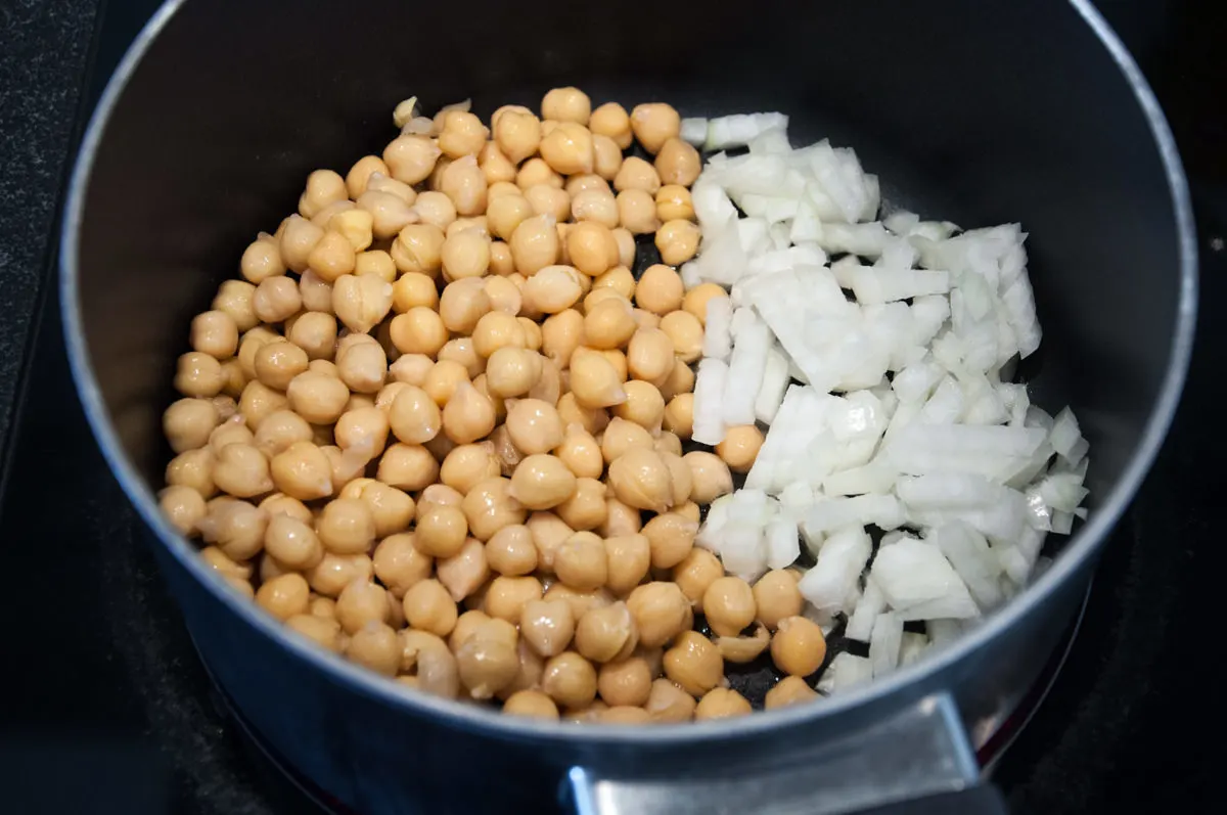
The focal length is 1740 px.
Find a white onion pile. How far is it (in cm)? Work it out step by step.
Location: (869, 398)
Endpoints: (766, 114), (962, 629)
Apparent span = sqrt((962 - 766)**2 + (629 - 114)**2) = 551 px
Actual span ~ 10.9 cm
Distance = focal length * actual span / apparent span = 1740 * 10.9 / 551 = 34.4 cm
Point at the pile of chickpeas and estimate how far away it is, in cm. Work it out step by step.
Location: (485, 426)
Endpoints: (332, 171), (646, 721)
Apparent span = sqrt((646 - 332)**2 + (721 - 171)**2) = 633 px
Actual span ~ 12.2 cm
Distance = focal length * actual span / apparent span = 1740 * 12.2 / 633 = 33.5 cm
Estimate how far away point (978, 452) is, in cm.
33.0
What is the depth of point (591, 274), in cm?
35.9
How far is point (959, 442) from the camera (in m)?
0.330
